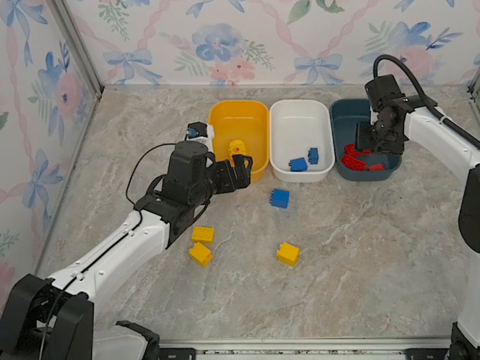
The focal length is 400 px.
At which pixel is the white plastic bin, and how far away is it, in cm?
(301, 133), 112.4 cm
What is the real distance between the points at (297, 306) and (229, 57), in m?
0.703
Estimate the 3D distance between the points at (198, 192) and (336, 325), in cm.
40.5
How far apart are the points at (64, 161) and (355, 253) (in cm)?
79.8
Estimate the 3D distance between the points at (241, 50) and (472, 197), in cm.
78.0
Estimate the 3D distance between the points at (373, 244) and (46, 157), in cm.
82.8
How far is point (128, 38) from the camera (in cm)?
113.2
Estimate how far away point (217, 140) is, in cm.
107.7
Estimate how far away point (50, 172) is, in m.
1.012
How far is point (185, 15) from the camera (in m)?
1.074
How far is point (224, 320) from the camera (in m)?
0.814
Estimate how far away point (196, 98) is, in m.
1.208
